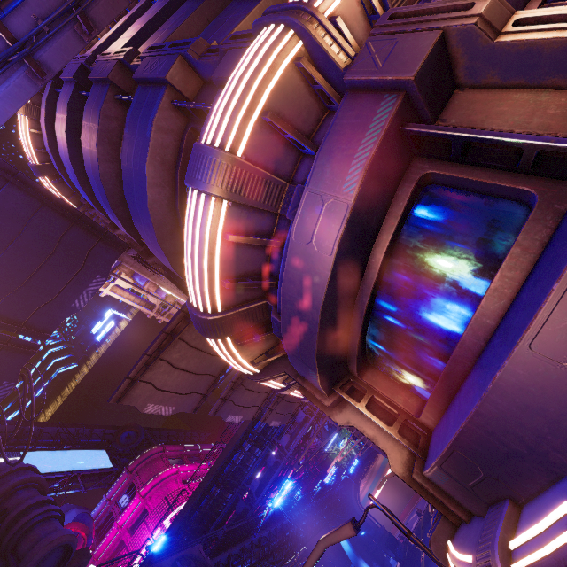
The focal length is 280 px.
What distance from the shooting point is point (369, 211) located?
9.93 ft

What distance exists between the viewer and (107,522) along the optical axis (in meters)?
43.4

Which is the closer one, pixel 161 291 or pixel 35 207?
pixel 35 207

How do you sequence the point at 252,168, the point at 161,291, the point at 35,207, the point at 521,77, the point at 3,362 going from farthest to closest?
1. the point at 161,291
2. the point at 3,362
3. the point at 35,207
4. the point at 252,168
5. the point at 521,77

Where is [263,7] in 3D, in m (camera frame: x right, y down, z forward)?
(-0.42, -5.83, 5.99)

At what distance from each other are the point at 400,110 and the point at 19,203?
9.39 m

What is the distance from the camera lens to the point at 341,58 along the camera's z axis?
360cm

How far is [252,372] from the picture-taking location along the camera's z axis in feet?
20.3

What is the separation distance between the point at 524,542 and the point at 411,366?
1.78 m

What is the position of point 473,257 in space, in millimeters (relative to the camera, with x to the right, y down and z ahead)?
(1900, -261, 2834)

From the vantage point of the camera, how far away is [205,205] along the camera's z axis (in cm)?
376

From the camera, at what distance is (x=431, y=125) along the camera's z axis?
8.63 feet

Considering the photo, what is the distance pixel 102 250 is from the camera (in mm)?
9398

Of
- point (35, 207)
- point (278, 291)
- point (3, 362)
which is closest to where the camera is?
point (278, 291)

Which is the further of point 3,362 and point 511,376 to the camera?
point 3,362

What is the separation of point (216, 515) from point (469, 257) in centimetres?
3525

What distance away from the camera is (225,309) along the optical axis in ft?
15.1

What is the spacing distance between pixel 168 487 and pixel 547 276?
55.4m

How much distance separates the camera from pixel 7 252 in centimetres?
773

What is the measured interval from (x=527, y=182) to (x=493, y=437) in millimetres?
2213

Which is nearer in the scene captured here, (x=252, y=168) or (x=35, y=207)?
(x=252, y=168)

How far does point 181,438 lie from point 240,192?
259 feet

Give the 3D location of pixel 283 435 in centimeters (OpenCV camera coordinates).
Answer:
(-5, 1561, 2912)
